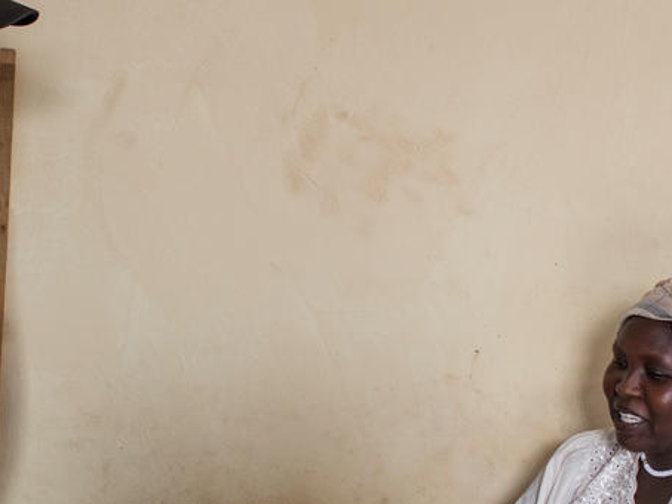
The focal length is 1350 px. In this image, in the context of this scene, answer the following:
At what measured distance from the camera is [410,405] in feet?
11.1

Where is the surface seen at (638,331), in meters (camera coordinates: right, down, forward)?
(0.63, 0.17, 2.87)

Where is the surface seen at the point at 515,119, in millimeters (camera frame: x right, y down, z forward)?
(446, -331, 3414)

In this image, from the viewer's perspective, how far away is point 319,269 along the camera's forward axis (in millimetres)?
3314

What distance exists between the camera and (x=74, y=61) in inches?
126

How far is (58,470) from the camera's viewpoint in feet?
10.5

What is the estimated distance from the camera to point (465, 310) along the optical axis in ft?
11.1

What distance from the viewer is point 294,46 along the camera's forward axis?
3.29m

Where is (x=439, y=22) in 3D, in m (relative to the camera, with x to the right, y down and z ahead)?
(0.25, -0.57, 3.37)

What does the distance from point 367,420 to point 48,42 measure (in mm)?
1206

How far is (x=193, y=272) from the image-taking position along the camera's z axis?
10.7 feet

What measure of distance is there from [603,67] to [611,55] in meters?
0.04

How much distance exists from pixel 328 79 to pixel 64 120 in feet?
2.13

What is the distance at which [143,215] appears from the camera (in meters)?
3.23

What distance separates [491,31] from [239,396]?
3.62 ft

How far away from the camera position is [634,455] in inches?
118

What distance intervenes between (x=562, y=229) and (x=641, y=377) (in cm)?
68

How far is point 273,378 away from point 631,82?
1177mm
